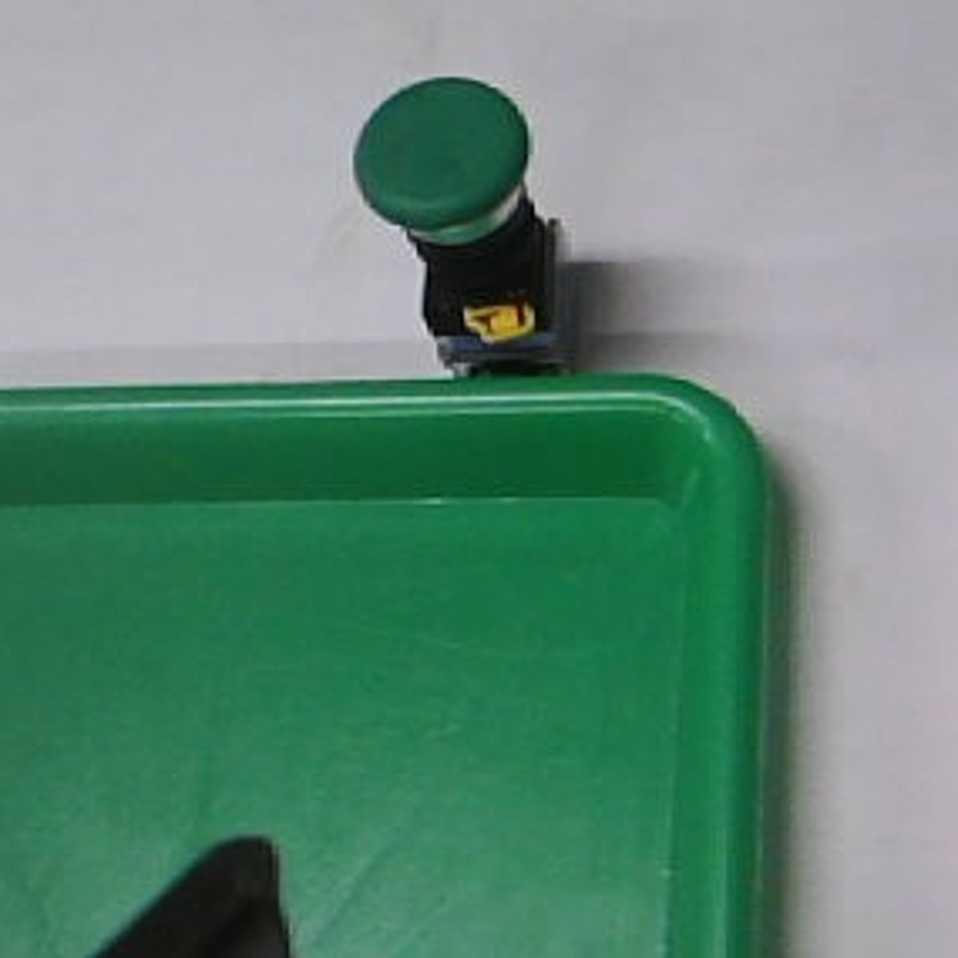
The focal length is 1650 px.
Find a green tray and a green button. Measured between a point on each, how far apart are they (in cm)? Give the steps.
Green tray: pixel (28, 647), depth ≈ 39.6 cm
Green button: pixel (448, 146), depth ≈ 35.0 cm
Gap in the image plane ≈ 15.3 cm
Depth gap = 39.6 - 35.0 = 4.6 cm
Straight-line distance = √(gap in the image plane² + depth gap²) = √(15.3² + 4.6²) = 16.0 cm
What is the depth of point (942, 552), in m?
0.379
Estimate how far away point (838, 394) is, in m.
0.400
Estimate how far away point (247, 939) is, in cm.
10.1
